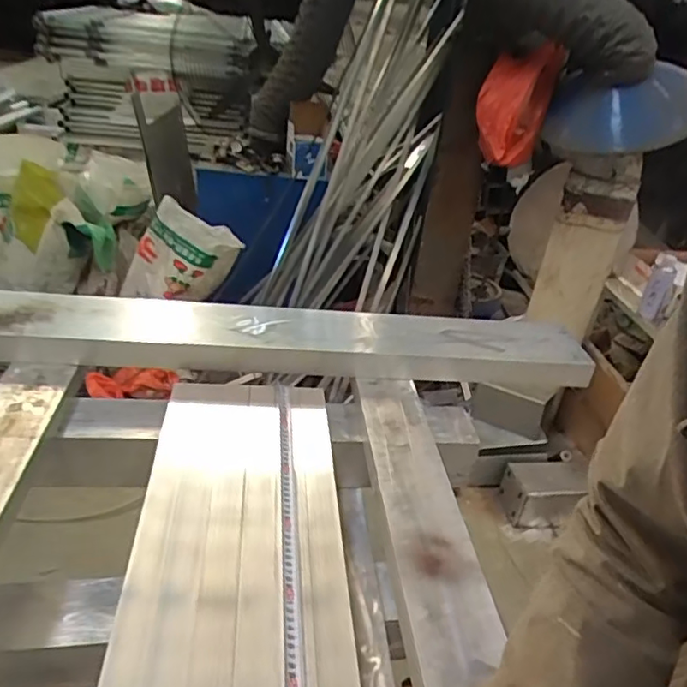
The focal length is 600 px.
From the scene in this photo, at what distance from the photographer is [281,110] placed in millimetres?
2119

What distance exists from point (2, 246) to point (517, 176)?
170.5cm

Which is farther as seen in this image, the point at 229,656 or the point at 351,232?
the point at 351,232

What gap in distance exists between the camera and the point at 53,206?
196.6cm

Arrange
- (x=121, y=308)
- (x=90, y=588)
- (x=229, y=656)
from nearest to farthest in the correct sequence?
(x=229, y=656), (x=90, y=588), (x=121, y=308)

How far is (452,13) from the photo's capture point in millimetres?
1825

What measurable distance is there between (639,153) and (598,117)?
171 millimetres

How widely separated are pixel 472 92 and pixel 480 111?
0.22 m

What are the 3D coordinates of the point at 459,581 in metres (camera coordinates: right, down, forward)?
(0.131, 0.267, 0.671)

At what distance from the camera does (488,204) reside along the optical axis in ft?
9.28

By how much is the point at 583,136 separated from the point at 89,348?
52.44 inches

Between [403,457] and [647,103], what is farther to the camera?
[647,103]

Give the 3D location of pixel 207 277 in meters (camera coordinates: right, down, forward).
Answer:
(-0.440, -0.212, 1.933)

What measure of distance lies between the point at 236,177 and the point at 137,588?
1624 millimetres

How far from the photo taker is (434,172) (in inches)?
73.47

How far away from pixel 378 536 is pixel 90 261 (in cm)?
159.7

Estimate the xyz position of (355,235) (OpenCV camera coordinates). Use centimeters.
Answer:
(4.1, -38.8, 213.3)

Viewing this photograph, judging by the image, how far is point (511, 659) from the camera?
1.349ft

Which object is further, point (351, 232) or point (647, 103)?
point (351, 232)

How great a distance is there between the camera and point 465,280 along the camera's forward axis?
2.13 m

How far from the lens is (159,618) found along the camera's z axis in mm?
602

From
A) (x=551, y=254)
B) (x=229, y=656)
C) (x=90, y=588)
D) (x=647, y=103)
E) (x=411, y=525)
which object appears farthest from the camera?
(x=551, y=254)

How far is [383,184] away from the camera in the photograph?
6.763 feet
